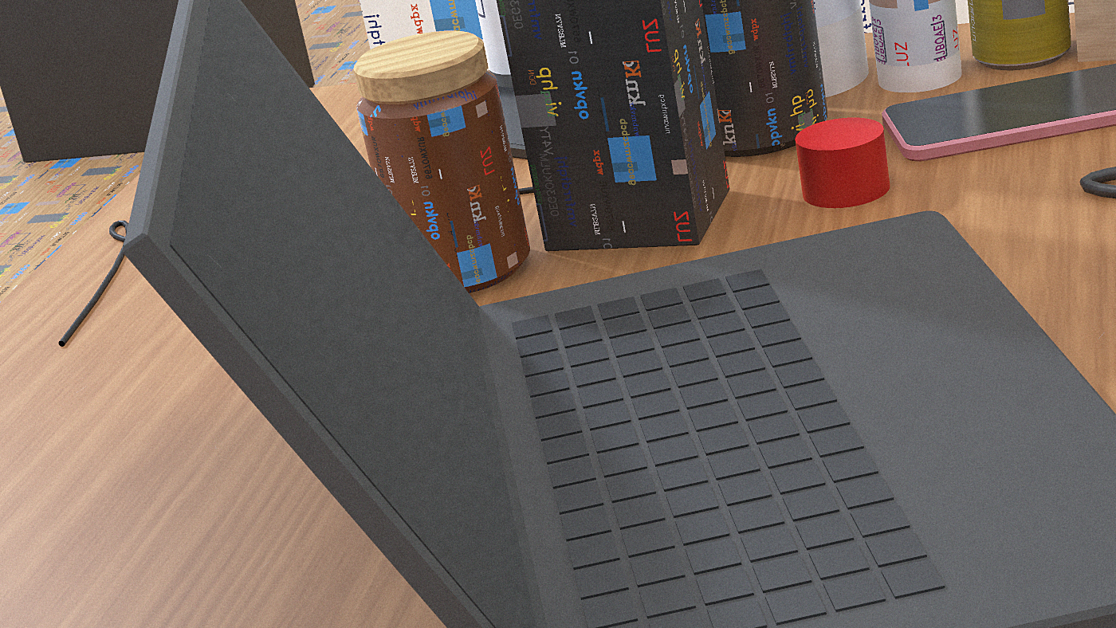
the jar located at column 445, row 150 depth (centimetres): 87
the cylinder located at column 842, row 162 depth (centimetres): 91
the laptop located at column 628, row 395 depth (centimetres): 76
point column 1084, row 53 depth (centimetres): 104
